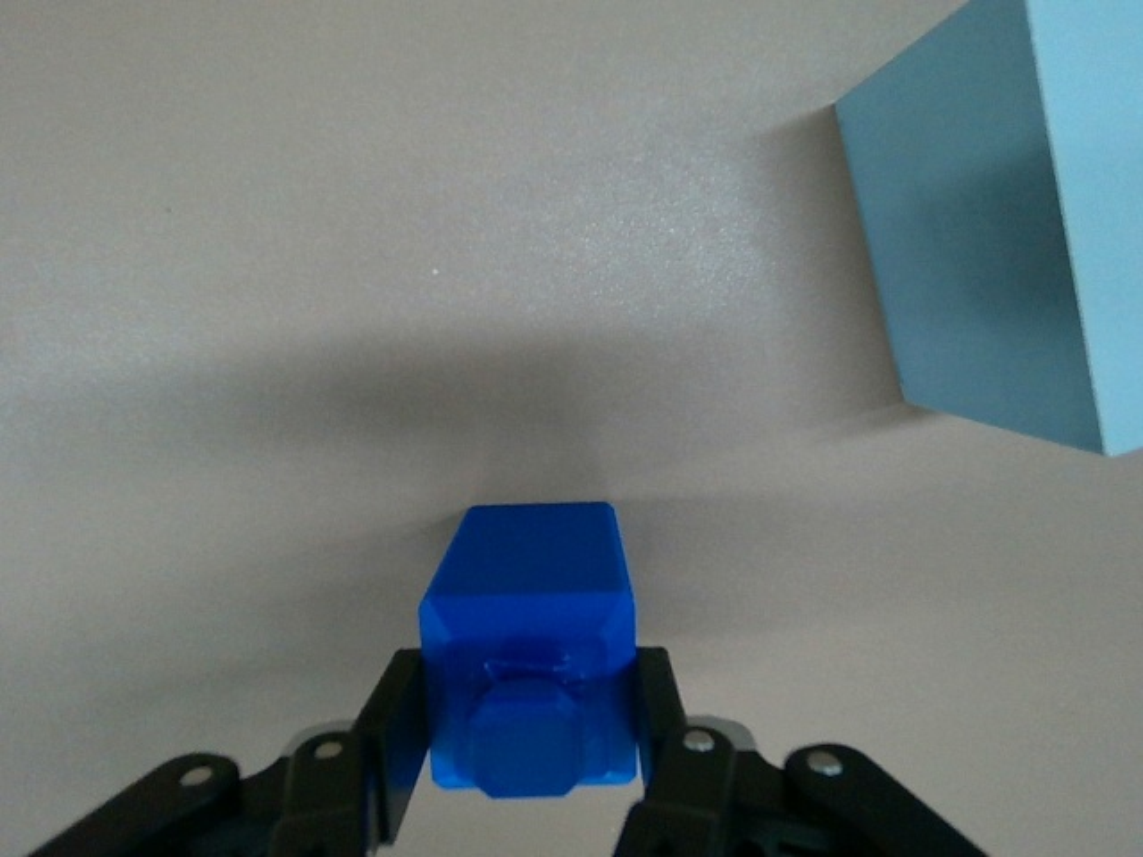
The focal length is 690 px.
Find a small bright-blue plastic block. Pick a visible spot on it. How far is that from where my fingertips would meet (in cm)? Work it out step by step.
Where the fingertips would meet: pixel (536, 666), depth: about 15.5 cm
Small bright-blue plastic block: pixel (529, 602), depth: about 13.9 cm
Ahead = object depth - fingertip depth = 13.9 - 15.5 = -1.6 cm
Right of the fingertips: about 0.0 cm
Down from the fingertips: about -1.8 cm
Distance = sqrt(ahead^2 + right^2 + down^2) = sqrt((-1.6)^2 + 0.0^2 + (-1.8)^2) = 2.4 cm
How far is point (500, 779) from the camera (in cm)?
12.8
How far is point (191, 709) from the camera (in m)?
0.21
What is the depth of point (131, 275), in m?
0.19
